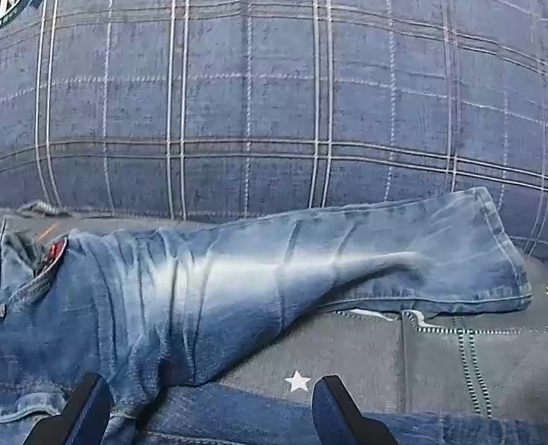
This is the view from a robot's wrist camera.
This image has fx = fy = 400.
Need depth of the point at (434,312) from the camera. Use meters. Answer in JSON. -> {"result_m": 0.328}
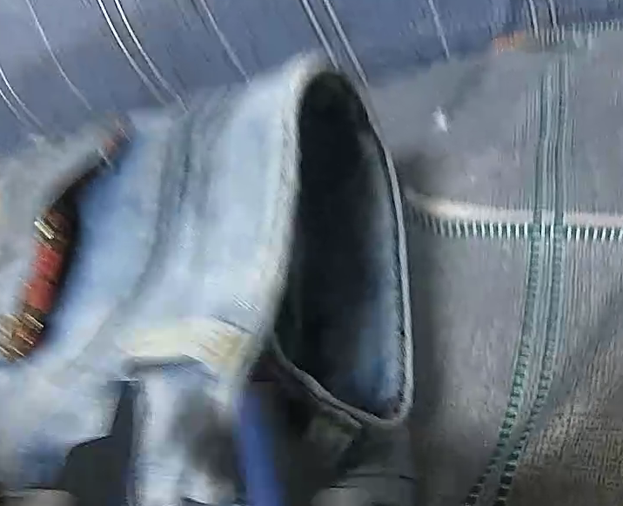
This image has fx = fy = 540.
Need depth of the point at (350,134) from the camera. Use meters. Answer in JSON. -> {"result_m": 0.216}
